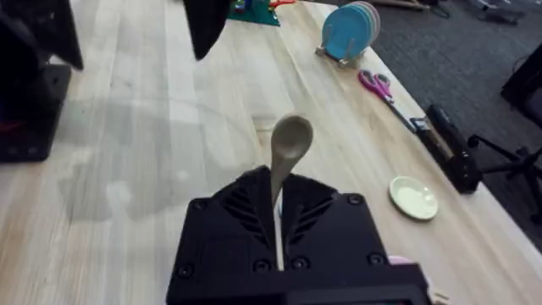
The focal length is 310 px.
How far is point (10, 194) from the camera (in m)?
0.353
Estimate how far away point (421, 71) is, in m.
2.823
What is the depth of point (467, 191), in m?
0.535
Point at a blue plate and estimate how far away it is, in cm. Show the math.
Location: (349, 21)
Edges: (321, 34), (370, 30)
Size in the image = √((370 - 321)² + (34 - 30)²) = 49 px
Physical size ≈ 11.6 cm
Depth = focal length × physical size / size in the image = 310 × 11.6 / 49 = 73.4 cm
